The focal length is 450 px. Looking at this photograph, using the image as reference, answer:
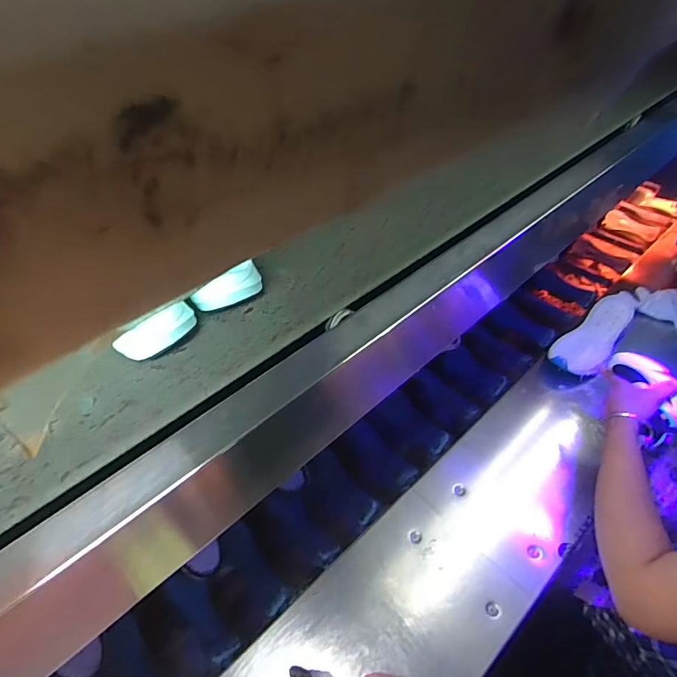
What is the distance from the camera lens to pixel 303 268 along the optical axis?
19.37 inches

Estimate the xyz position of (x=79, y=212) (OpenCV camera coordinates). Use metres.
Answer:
(-0.050, -0.024, 0.091)

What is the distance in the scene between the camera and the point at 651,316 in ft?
3.183

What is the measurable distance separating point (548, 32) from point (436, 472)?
680 millimetres

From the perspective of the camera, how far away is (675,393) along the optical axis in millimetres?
622

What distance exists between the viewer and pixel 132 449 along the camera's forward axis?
0.353 metres

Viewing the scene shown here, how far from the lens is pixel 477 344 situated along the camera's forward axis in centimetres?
118.3

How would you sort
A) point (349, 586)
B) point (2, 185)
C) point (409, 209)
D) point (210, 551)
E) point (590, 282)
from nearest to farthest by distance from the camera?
point (2, 185), point (409, 209), point (349, 586), point (210, 551), point (590, 282)

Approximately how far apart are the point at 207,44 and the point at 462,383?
3.145ft

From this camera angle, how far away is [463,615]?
1.992ft

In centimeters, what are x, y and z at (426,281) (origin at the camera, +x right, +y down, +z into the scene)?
(9.2, -5.9, 45.2)

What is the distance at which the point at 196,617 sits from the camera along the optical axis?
694mm

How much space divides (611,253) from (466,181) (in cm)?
104.6

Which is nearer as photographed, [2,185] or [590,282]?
[2,185]

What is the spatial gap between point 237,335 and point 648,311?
970mm

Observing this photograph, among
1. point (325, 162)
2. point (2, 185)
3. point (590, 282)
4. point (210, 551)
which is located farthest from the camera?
point (590, 282)

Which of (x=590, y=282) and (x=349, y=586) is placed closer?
(x=349, y=586)

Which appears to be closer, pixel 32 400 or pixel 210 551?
pixel 32 400

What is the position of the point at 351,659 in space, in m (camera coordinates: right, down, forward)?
(0.020, 0.427, 0.591)

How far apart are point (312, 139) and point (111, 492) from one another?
0.296 m

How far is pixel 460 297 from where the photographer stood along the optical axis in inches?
31.25

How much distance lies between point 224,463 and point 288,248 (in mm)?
436

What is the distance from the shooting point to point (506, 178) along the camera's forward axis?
599 millimetres
